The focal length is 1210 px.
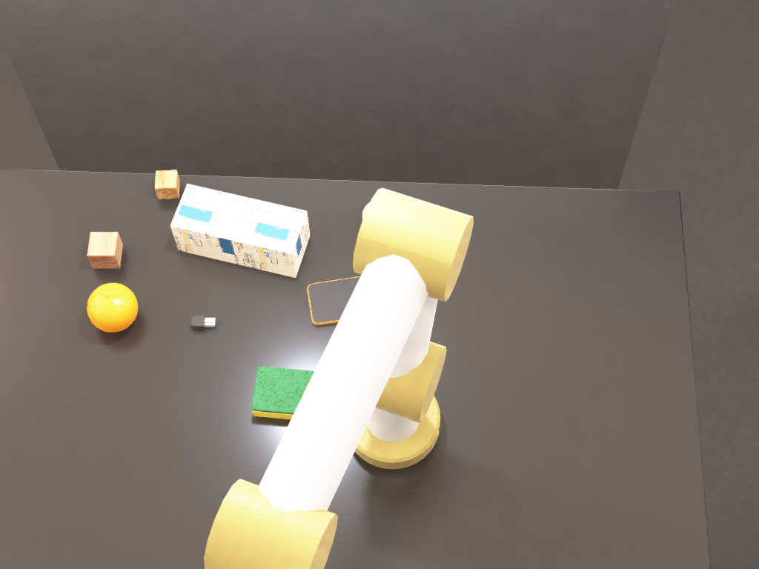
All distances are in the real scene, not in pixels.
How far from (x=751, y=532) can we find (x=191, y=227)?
1.480 meters

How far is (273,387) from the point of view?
1717 millimetres

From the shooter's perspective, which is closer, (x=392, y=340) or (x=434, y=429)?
(x=392, y=340)

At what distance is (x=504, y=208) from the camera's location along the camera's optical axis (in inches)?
74.16

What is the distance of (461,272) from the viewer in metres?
1.832

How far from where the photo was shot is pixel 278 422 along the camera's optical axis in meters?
1.721

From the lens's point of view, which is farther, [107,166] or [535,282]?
[107,166]

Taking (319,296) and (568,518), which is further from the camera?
(319,296)

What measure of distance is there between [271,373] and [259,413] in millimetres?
60

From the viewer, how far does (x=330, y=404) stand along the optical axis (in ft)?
4.239

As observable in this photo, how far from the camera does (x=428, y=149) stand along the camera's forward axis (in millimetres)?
2448

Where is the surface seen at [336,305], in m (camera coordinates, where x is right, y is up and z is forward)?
(-0.063, -0.031, 1.798)

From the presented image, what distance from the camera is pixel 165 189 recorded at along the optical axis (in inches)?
73.66

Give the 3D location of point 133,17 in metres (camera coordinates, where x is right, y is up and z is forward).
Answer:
(-0.433, 0.470, 2.126)

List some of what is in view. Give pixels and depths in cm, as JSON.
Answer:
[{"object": "box", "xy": [241, 230], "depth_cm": 178.2}, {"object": "cube", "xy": [104, 250], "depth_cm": 180.7}]

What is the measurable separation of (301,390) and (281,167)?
0.914m

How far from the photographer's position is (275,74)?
2.252 metres

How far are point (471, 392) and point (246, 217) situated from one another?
16.56 inches
